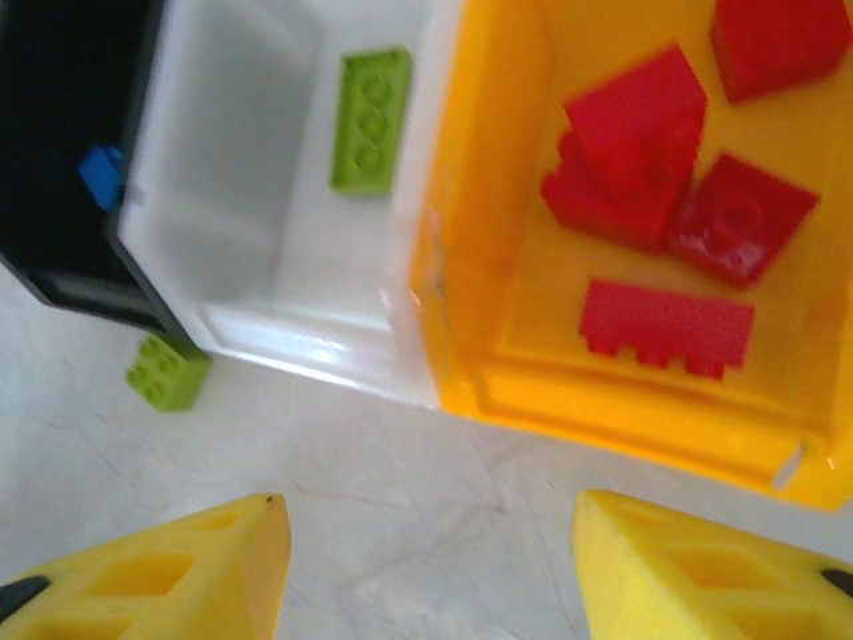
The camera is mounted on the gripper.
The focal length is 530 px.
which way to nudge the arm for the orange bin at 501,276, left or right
Right
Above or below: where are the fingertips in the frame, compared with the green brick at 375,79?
Below
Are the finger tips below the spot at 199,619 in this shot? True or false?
False
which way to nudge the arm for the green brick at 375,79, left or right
Left
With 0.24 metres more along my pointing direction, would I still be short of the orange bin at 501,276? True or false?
False
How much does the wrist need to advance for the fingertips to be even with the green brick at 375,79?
19.1 centimetres
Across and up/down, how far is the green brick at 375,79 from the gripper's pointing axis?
2.3 centimetres left / 6.7 centimetres up
